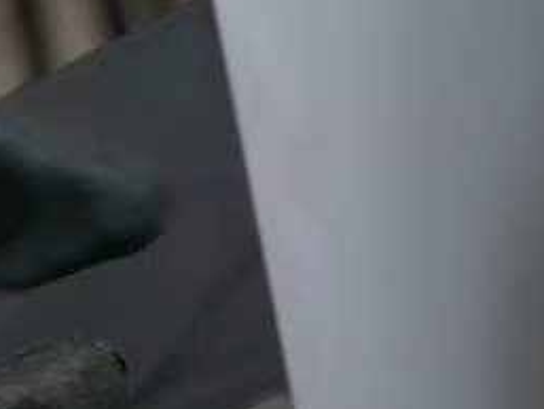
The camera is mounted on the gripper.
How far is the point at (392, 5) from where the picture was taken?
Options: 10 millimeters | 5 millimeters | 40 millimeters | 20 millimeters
40 millimeters
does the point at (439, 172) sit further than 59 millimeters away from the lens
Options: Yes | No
No
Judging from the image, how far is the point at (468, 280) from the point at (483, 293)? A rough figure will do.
1 millimeter.
